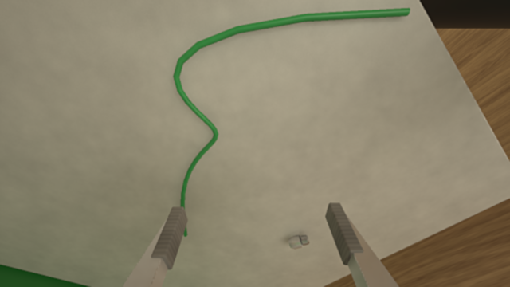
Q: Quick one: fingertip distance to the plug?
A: 257mm
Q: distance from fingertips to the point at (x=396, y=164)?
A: 244mm
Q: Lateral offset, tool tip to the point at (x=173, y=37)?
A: left: 74mm
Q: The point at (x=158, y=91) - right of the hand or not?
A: no
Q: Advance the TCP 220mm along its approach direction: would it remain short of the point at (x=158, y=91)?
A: no
